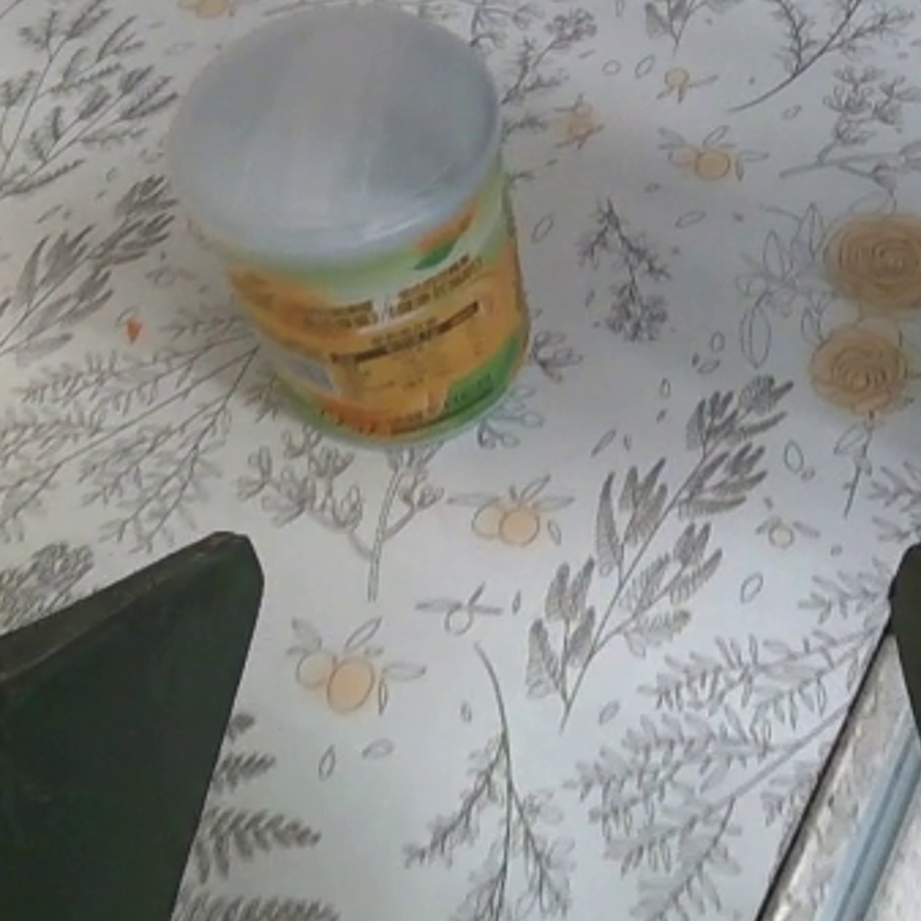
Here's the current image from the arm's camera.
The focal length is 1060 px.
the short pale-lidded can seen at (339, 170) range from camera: 0.229 m
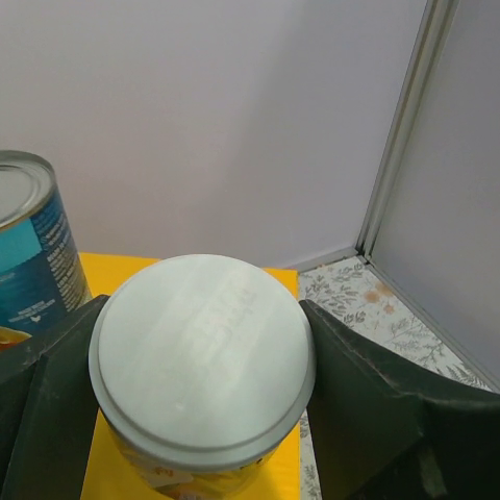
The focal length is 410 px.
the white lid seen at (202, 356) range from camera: 0.111 m
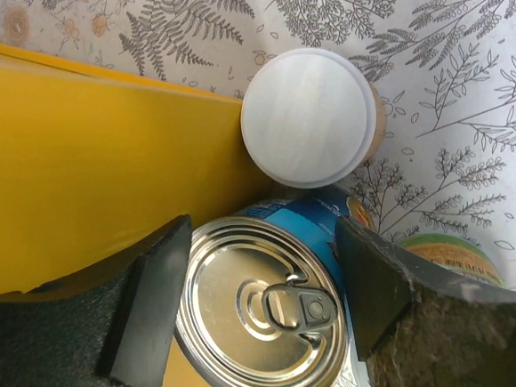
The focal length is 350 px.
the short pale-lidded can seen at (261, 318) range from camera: 0.148 m
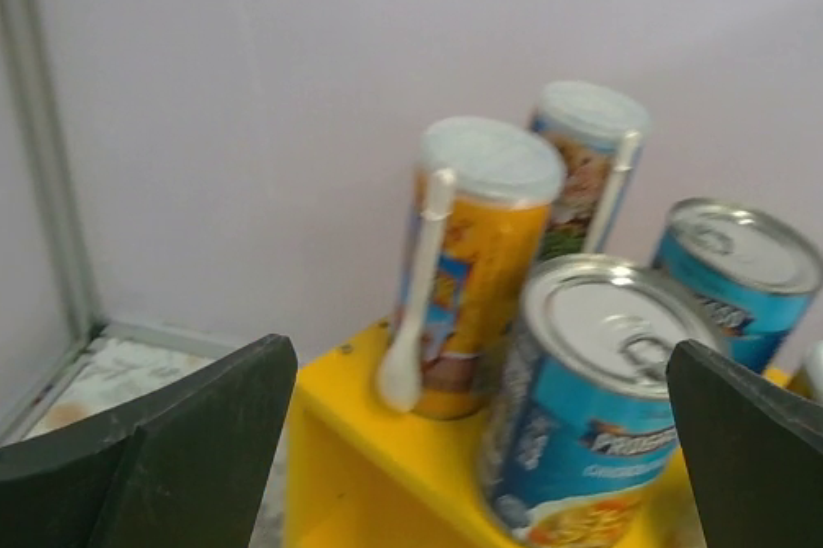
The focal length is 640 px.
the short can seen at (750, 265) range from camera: 0.320 m
